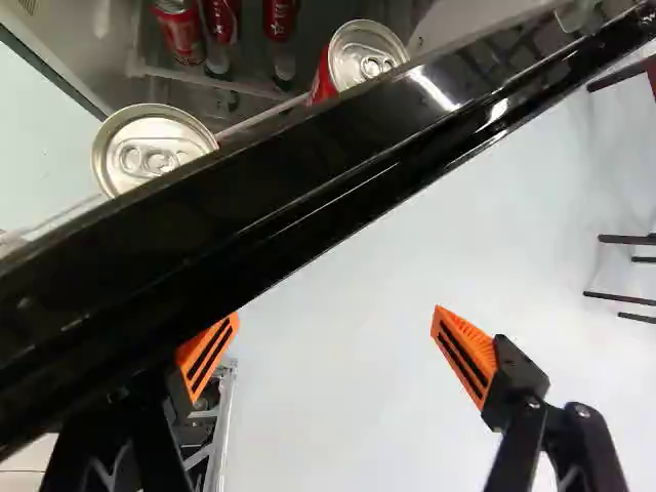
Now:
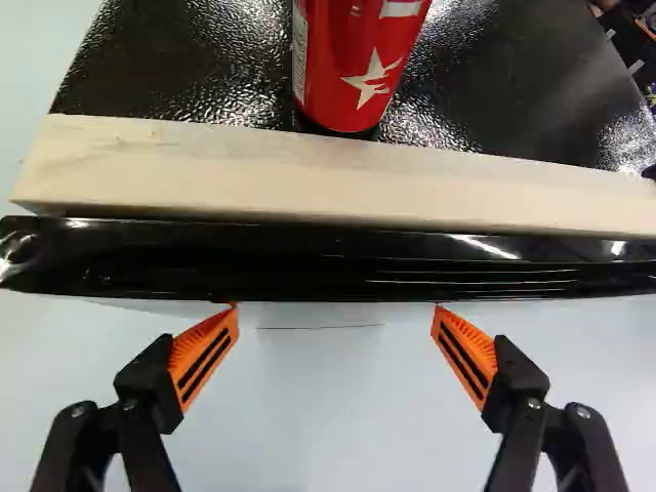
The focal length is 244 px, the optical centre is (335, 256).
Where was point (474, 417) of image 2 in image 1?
[396, 299]
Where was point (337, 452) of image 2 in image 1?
[266, 317]
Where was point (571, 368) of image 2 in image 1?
[491, 268]
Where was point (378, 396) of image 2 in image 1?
[311, 274]
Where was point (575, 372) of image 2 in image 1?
[493, 272]
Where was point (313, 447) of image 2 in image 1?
[242, 312]
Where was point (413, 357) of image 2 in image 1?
[350, 243]
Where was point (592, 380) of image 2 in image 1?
[506, 281]
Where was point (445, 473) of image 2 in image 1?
[363, 338]
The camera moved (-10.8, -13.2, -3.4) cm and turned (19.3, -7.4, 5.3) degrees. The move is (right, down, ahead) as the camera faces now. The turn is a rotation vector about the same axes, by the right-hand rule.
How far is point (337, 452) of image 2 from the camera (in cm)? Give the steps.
Same point in image 1: (266, 317)
Lens distortion: small
With the camera's turn undone = (266, 317) rotated by (-19.3, 7.4, -5.3) degrees = (302, 419)
Shift in x = 302 − 337 = -35 px
Pixels from centre = 302 − 335 = -33 px
Depth = (focal length × move right − pixels from centre × move ahead) / shift = (244 × (-10.8) − (-33) × (-3.4)) / (-35) = (-2635.2 − 112.2) / (-35) = -2747.4 / (-35) = 78.5 cm
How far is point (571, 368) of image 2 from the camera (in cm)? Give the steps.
Same point in image 1: (491, 268)
Lens distortion: too large to triangulate
Estimated depth ≈ 100.5 cm
